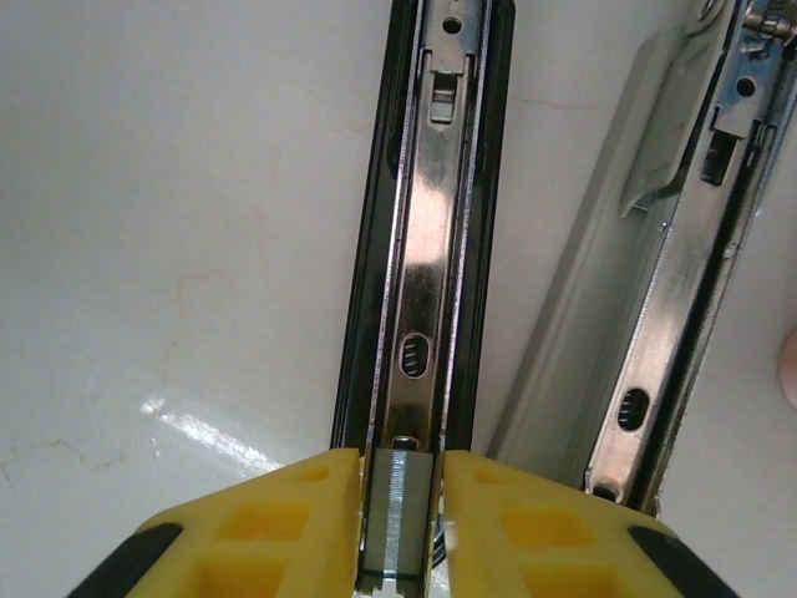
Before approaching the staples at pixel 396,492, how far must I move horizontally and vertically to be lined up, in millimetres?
The offset is 1 mm to the left and 5 mm down.
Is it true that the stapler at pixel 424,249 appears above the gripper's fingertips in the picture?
Yes.
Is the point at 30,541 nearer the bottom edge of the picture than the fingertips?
Yes.
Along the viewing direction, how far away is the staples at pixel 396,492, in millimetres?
The staples at pixel 396,492 sits about 96 mm away.
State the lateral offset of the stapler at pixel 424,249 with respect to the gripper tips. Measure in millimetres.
For the stapler at pixel 424,249: 4 mm to the right.
